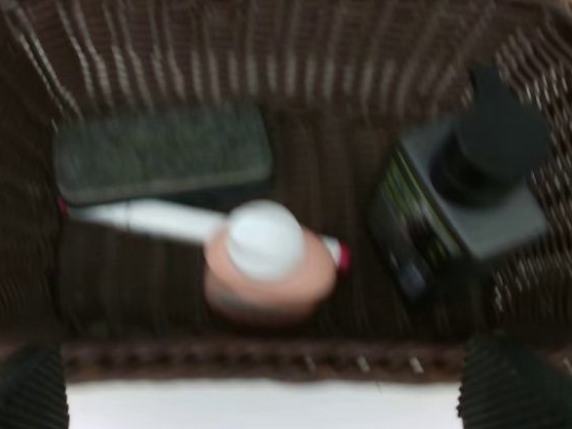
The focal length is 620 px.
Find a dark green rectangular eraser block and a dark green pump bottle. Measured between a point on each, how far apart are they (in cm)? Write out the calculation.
Dark green rectangular eraser block: pixel (162, 152), depth: about 37.1 cm
Dark green pump bottle: pixel (459, 195), depth: about 26.5 cm
Gap across the image: about 14.2 cm
Depth gap = 37.1 - 26.5 = 10.6 cm
Total distance = sqrt(gap across the image^2 + depth gap^2) = sqrt(14.2^2 + 10.6^2) = 17.7 cm
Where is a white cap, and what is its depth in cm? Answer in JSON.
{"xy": [266, 263], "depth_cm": 31.2}
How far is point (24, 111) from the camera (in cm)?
35.9
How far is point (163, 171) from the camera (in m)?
0.367
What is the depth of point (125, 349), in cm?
26.1
